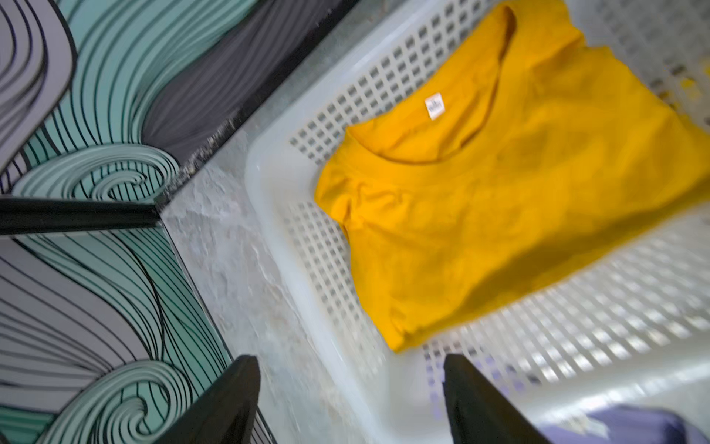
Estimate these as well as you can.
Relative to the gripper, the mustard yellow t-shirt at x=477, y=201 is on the right.
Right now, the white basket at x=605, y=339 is 17.7 centimetres from the gripper tips.
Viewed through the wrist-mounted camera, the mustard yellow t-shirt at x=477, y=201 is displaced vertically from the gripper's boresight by 0.1 centimetres up.
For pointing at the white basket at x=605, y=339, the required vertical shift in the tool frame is down.
